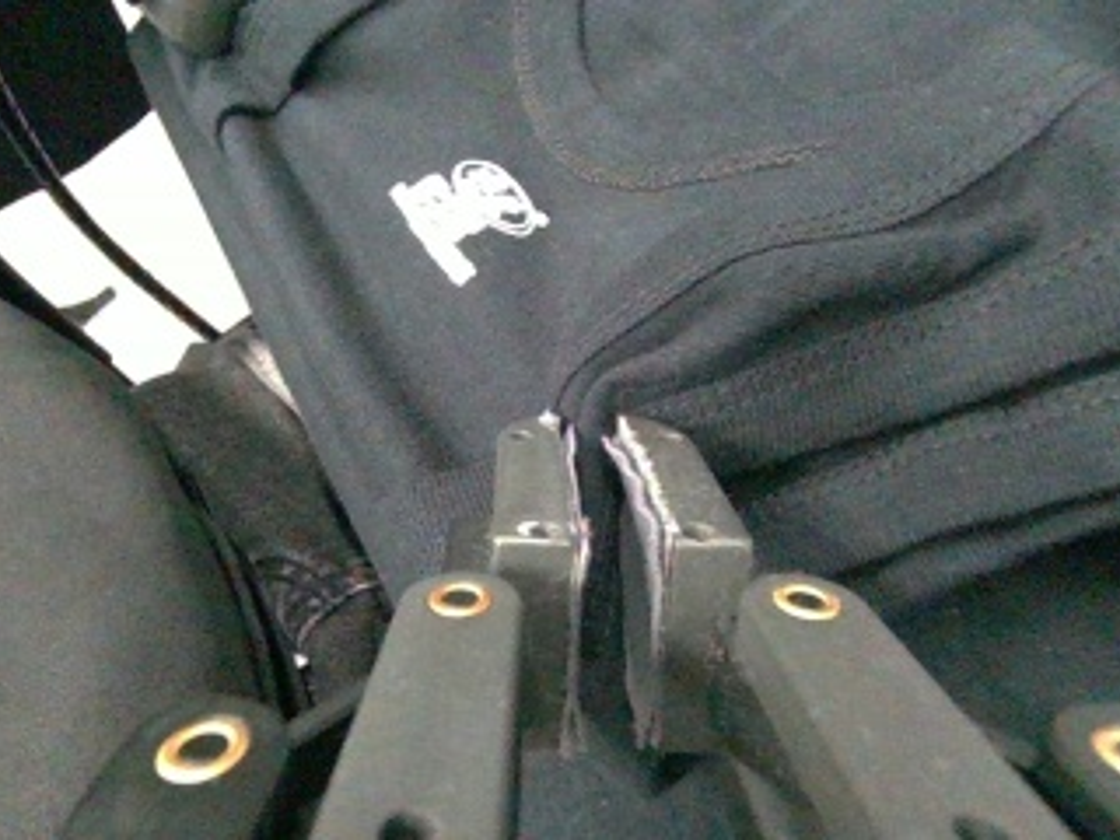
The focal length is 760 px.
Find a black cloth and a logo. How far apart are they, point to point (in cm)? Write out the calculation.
Black cloth: pixel (1, 610), depth ≈ 17.9 cm
Logo: pixel (470, 201), depth ≈ 15.7 cm
Offset in the image plane ≈ 14.5 cm
Depth offset = 17.9 − 15.7 = 2.2 cm
Distance = √(offset in the image plane² + depth offset²) = √(14.5² + 2.2²) = 14.7 cm
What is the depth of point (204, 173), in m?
0.21
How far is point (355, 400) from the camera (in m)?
0.15
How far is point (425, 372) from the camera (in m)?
0.15
